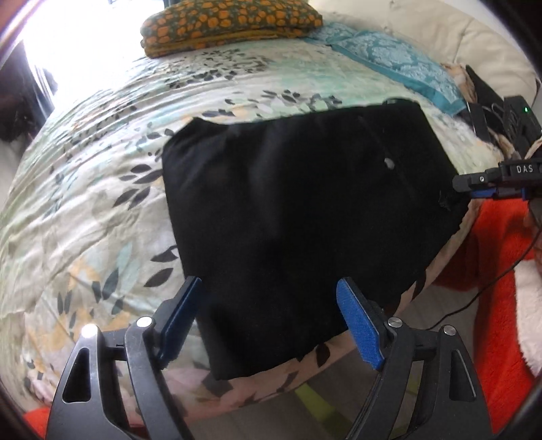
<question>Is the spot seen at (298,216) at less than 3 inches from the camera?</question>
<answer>No.</answer>
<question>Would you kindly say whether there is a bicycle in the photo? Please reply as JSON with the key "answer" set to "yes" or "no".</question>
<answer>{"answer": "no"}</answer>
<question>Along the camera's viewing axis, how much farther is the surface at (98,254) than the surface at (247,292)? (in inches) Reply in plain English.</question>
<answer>Taking the surface at (247,292) as the reference, the surface at (98,254) is farther away by 1.4 inches.</answer>
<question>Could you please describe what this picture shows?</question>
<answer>A piece of black fabric lies spread on a bed with a leaf-patterned sheet, with patterned pillows behind it and black gripper parts at the edges of the view.</answer>
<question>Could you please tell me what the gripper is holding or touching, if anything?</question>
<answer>The edge of the black cloth</answer>
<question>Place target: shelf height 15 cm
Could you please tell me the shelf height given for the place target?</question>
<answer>15 cm</answer>
